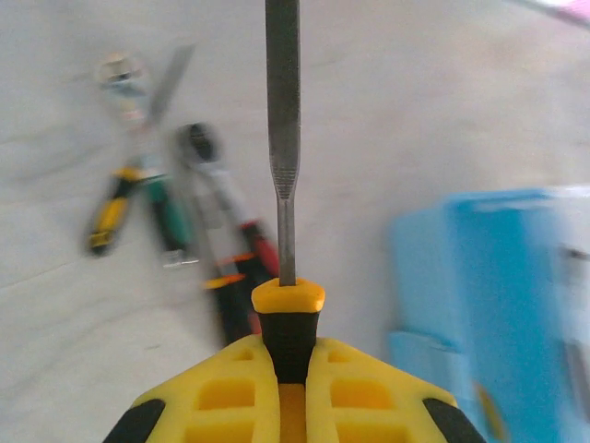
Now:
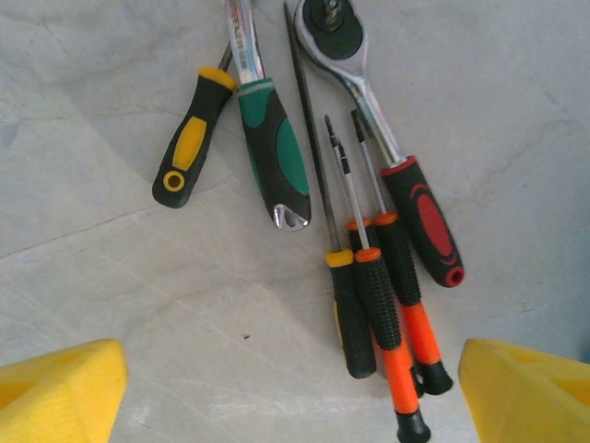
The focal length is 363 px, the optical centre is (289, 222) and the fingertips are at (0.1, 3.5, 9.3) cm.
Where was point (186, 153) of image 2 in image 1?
[109, 221]
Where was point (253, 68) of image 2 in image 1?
[155, 168]
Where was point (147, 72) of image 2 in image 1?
[77, 172]
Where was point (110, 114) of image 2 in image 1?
[49, 199]
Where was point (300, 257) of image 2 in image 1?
[191, 286]
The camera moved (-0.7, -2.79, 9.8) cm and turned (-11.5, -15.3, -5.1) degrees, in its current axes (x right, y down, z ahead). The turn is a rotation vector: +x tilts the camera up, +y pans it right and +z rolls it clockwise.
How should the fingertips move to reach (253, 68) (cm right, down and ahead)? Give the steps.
Same point in image 1: (155, 168)
Lens distortion: small, but the point shifts too little to triangulate reliably
Estimated depth ~ 15.0 cm
Right of the camera = (x - centre x) * depth / focal length = (253 - 289) * 15.0 / 363 = -1.5 cm
Down from the camera = (y - centre y) * depth / focal length = (68 - 222) * 15.0 / 363 = -6.4 cm
From the fingertips = (right, down, depth) - fingertips = (-1.5, -6.4, 15.0) - (0.1, 3.5, 9.3) = (-1.6, -9.9, 5.7) cm
Between the fingers? no
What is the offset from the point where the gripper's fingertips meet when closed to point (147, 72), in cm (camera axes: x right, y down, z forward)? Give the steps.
Same point in image 1: (77, 172)
Lens distortion: small
Without the rotation = (77, 172) rotated by (11.5, 15.3, 5.1) degrees = (193, 90)
Disparity in x = 193 - 147 = 46 px
Pixels from centre = 193 - 289 = -96 px
Depth = (focal length * move right - pixels from centre * move ahead) / disparity = (363 * (-0.7) - (-96) * 9.8) / 46 = (-254.1 - (-940.8)) / 46 = 686.7 / 46 = 14.9 cm
Right of the camera = (x - centre x) * depth / focal length = (147 - 289) * 14.9 / 363 = -5.8 cm
Down from the camera = (y - centre y) * depth / focal length = (72 - 222) * 14.9 / 363 = -6.2 cm
From the fingertips = (right, down, depth) - fingertips = (-5.8, -6.2, 14.9) - (0.1, 3.5, 9.3) = (-5.9, -9.7, 5.6) cm
Between the fingers? no
